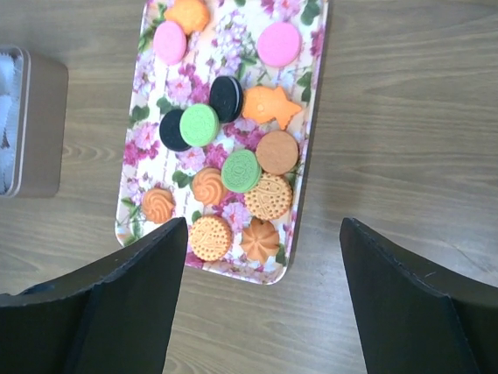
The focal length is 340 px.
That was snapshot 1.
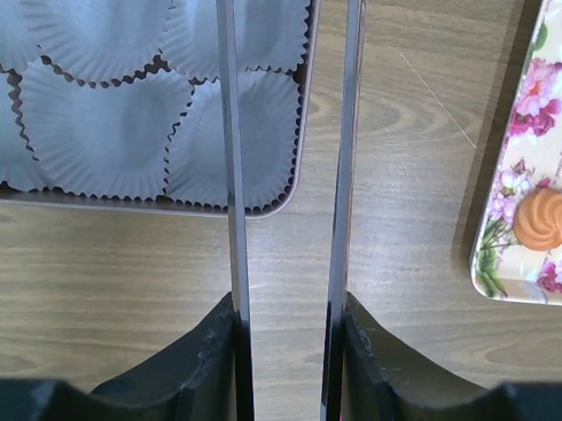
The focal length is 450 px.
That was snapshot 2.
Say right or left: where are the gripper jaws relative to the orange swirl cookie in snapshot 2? Left
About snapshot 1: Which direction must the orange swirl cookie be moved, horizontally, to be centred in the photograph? Right
